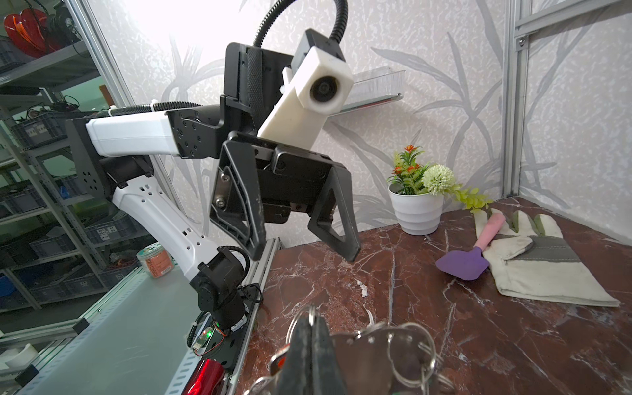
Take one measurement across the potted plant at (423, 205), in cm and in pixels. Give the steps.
Physical size ≈ 18.4 cm
Opposite edges: (405, 232), (449, 168)
Apparent size = sqrt((449 - 405)^2 + (232 - 168)^2) = 78 px
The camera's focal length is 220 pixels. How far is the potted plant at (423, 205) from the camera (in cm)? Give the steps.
Depth = focal length * physical size / apparent size = 220 * 18.4 / 78 = 51.9 cm
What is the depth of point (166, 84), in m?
0.625
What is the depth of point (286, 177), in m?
0.200
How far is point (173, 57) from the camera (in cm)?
60.2
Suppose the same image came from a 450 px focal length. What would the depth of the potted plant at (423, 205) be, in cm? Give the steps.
Depth = focal length * physical size / apparent size = 450 * 18.4 / 78 = 106.2 cm
